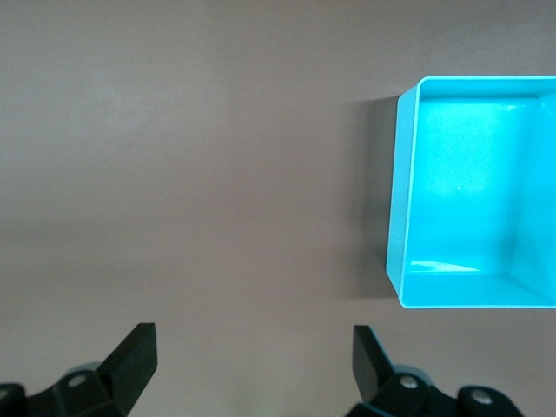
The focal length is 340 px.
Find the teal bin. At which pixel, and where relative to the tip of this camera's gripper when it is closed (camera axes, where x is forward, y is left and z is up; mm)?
(402, 200), offset (283, -174, 73)

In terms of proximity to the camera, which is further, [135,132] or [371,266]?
[371,266]

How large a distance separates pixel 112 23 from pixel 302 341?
0.548m

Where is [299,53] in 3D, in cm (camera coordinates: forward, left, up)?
(45.4, -2.6, 21.2)

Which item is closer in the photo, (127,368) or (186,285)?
(127,368)

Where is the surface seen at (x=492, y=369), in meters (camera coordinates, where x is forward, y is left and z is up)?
(0.562, -0.358, -0.270)

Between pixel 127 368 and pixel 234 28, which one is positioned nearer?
pixel 127 368

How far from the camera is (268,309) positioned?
540mm

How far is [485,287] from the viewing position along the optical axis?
48.0 cm

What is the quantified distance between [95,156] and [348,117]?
0.370 meters

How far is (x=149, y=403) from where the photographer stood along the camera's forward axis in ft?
1.913

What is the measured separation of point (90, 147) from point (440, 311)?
59.4 centimetres

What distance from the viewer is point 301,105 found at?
18.45 inches

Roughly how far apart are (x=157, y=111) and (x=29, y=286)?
13.93 inches

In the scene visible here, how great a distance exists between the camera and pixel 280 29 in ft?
1.468

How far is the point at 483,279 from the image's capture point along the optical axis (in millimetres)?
506

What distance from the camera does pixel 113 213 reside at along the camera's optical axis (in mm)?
506

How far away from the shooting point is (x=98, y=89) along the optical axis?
466 millimetres
